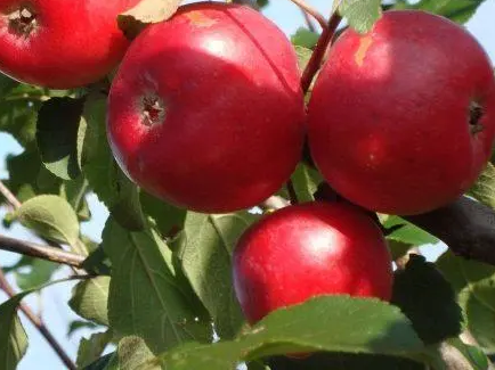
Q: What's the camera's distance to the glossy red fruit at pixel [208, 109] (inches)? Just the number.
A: 16.4
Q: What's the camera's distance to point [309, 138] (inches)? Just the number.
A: 16.9
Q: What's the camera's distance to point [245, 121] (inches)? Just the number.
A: 16.4
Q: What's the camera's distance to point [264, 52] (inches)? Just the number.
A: 16.9
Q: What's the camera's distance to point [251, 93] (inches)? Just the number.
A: 16.5
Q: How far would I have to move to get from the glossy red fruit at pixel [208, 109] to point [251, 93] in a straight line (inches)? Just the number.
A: 0.6
